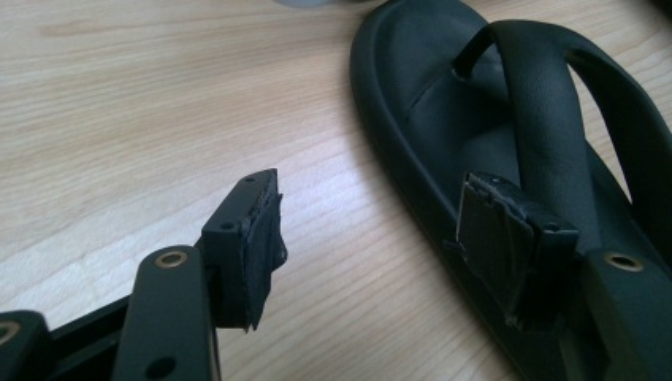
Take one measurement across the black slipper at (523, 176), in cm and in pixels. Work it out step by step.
Actual size ≈ 12.1 cm
Edge pixels: (429, 236), (648, 98)
Apparent size = √((648 − 429)² + (236 − 98)²) = 259 px
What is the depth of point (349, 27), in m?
0.20
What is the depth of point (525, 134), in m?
0.14
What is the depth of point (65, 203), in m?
0.13
